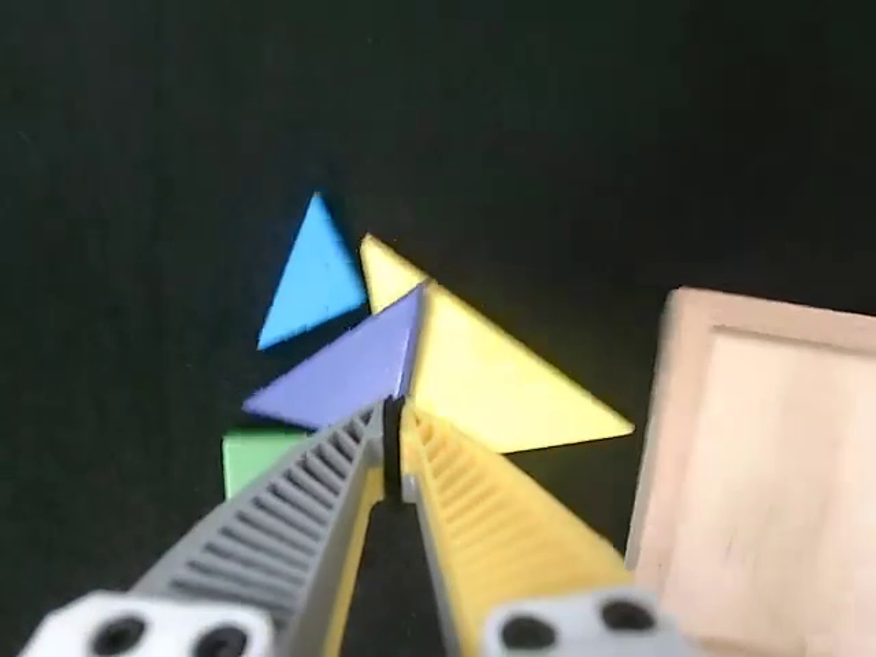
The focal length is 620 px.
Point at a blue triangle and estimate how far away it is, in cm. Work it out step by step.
Location: (320, 286)
Edge pixels: (285, 271), (364, 300)
Size in the image = sqrt((364 - 285)^2 + (300 - 271)^2) = 84 px
Real size ≈ 2.4 cm
Depth = focal length * real size / size in the image = 620 * 2.4 / 84 = 17.7 cm
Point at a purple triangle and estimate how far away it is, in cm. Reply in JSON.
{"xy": [366, 366], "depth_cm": 17.9}
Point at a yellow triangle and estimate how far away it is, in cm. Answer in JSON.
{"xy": [479, 379], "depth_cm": 18.0}
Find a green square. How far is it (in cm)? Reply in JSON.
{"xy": [251, 452], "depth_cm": 17.8}
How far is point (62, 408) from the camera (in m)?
0.188
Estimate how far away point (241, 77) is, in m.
0.179
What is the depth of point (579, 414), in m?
0.180
